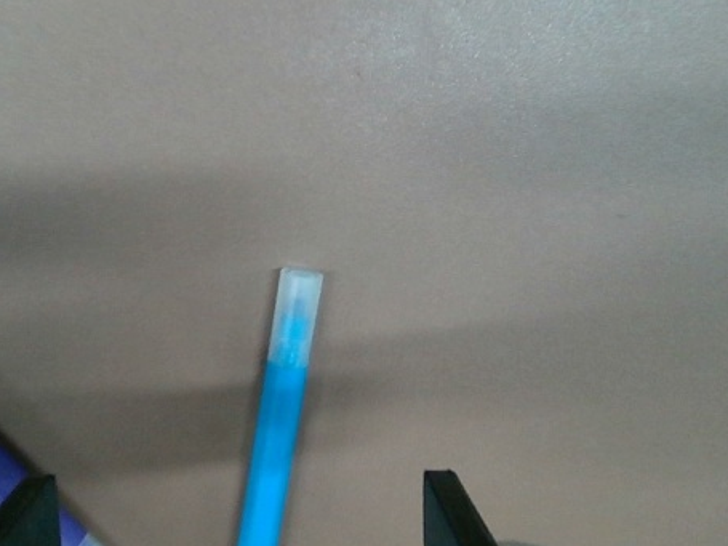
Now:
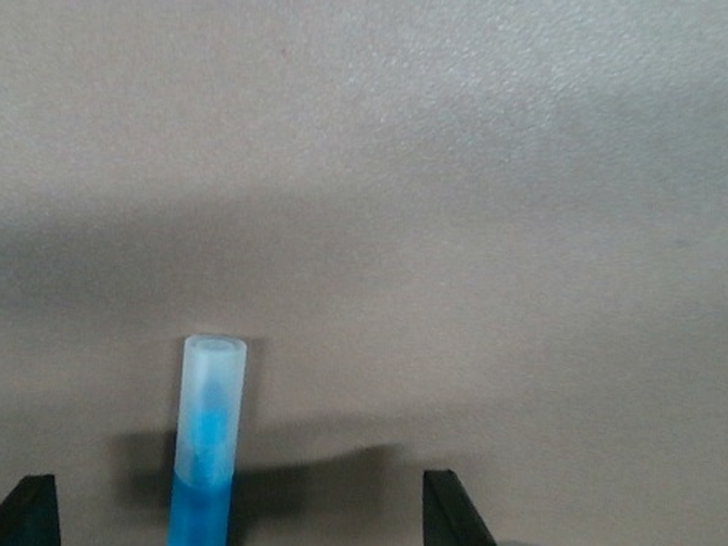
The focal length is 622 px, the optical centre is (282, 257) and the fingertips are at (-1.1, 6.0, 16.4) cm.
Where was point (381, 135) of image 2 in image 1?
[422, 132]
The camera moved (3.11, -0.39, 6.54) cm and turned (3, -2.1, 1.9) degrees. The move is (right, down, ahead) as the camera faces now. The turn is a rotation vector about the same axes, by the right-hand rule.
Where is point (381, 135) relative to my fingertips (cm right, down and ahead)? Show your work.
Match in image 1: (422, 132)
Lens distortion: small
Corrected for the turn = (422, 132) rotated by (-3, 2.1, -1.9) degrees = (441, 160)
Parallax in x = 441 - 381 = 60 px
Pixels from centre = 441 - 282 = 159 px
Depth = (focal length * move right - pixels from centre * move ahead) / parallax = (622 * 3.11 - 159 * 6.54) / 60 = (1934.42 - 1039.86) / 60 = 894.56 / 60 = 14.9 cm
Right of the camera = (x - centre x) * depth / focal length = (381 - 282) * 14.9 / 622 = 2.4 cm
Down from the camera = (y - centre y) * depth / focal length = (135 - 257) * 14.9 / 622 = -2.9 cm
Offset = (right, down, depth) - fingertips = (2.4, -2.9, 14.9) - (-1.1, 6.0, 16.4) = (3.5, -8.9, -1.5) cm
Between the fingers? no
